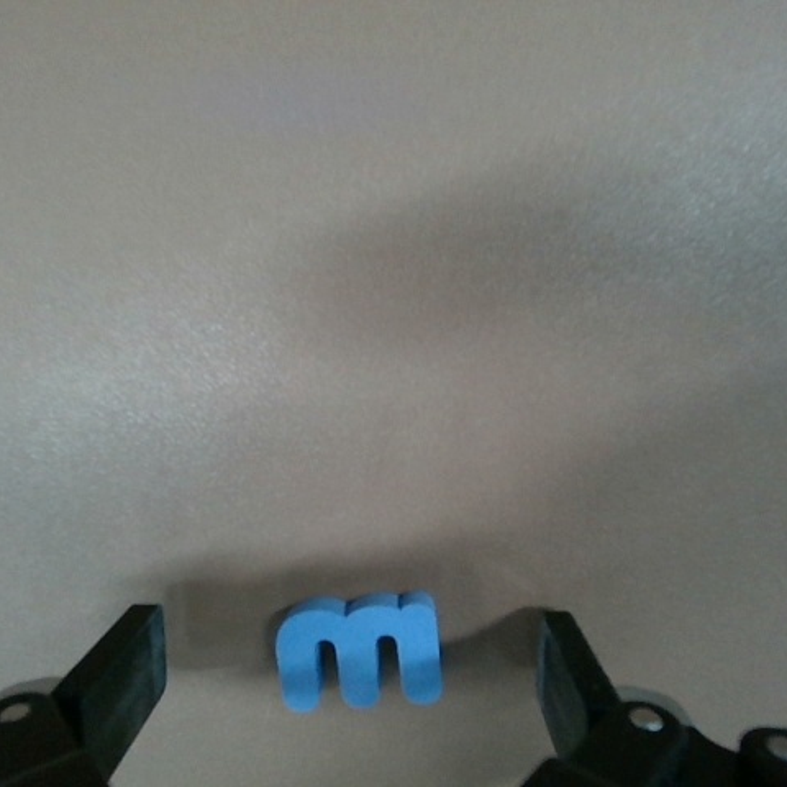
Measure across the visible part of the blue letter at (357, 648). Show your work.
Actual span ≈ 2.5 cm
Opposite edges: (355, 600), (361, 706)
Span in the image = √((361 - 355)² + (706 - 600)²) = 106 px
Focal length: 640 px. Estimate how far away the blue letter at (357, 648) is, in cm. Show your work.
Depth = focal length · actual span / span in the image = 640 · 2.5 / 106 = 15.1 cm
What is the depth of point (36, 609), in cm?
15.3
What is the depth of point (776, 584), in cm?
14.5
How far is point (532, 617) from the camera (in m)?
0.148
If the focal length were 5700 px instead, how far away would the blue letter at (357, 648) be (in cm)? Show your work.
Depth = focal length · actual span / span in the image = 5700 · 2.5 / 106 = 134.4 cm
